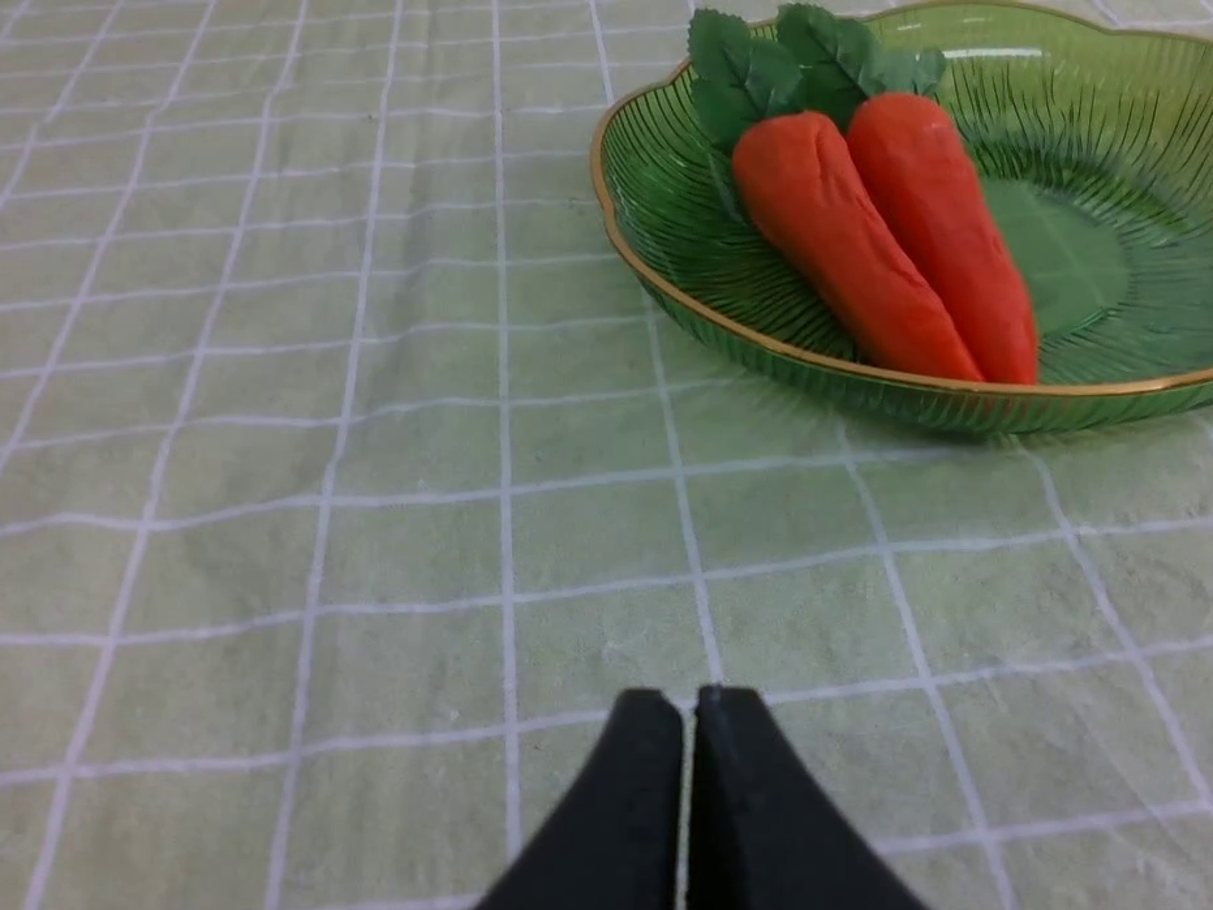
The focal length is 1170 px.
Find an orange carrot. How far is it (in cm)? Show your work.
Location: (910, 154)
Endpoints: (912, 260), (993, 219)
Size in the image = sqrt((993 - 912)^2 + (260 - 219)^2) = 91 px
True size: about 2.7 cm
Distance from the camera = focal length * true size / size in the image = 1170 * 2.7 / 91 = 34.7 cm
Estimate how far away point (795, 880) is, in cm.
8.0
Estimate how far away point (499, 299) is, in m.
0.386
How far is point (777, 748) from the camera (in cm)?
10.1
